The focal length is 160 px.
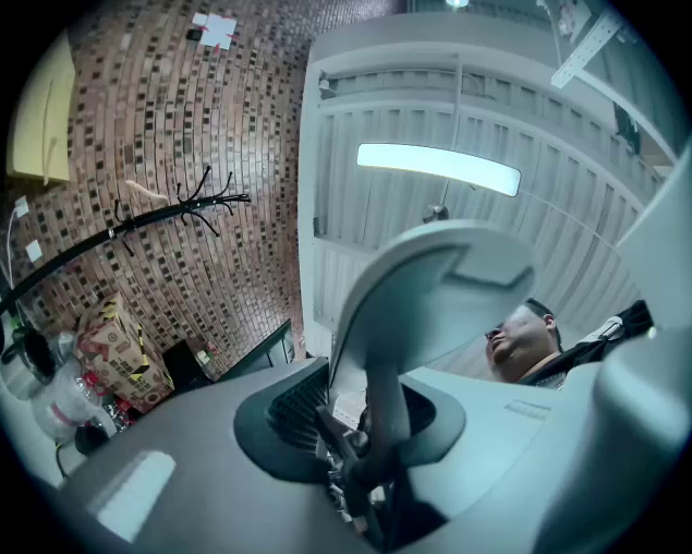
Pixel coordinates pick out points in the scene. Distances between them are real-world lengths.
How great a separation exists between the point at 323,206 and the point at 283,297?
4.083 ft

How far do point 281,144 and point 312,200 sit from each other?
2.284 feet

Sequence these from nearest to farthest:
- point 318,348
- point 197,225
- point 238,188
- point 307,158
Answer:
1. point 197,225
2. point 238,188
3. point 307,158
4. point 318,348

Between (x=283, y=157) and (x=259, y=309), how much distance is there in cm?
152.4

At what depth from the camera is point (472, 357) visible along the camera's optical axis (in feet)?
5.86

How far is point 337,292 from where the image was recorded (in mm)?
2526

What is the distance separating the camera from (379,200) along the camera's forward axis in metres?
1.62

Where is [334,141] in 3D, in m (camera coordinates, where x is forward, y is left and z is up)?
(1.545, 0.135, 1.535)

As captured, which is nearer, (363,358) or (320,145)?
(363,358)

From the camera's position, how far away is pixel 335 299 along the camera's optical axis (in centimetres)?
261.7

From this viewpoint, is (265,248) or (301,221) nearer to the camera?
(265,248)

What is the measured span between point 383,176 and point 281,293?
172.2cm

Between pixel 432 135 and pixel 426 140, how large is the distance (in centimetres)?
6.4

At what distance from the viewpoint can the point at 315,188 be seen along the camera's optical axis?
1925 mm

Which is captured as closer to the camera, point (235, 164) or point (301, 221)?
point (235, 164)

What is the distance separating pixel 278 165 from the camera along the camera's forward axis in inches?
47.86

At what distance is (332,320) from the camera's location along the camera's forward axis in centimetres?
288.8

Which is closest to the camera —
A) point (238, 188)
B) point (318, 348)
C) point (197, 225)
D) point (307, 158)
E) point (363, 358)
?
point (363, 358)

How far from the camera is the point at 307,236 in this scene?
76.11 inches

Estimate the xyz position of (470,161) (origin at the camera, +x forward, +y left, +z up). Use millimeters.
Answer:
(760, -779, 724)

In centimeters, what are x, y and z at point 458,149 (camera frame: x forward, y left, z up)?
(104.0, -96.5, 109.5)

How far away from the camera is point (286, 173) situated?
52.09 inches

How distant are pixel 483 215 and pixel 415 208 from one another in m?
0.64
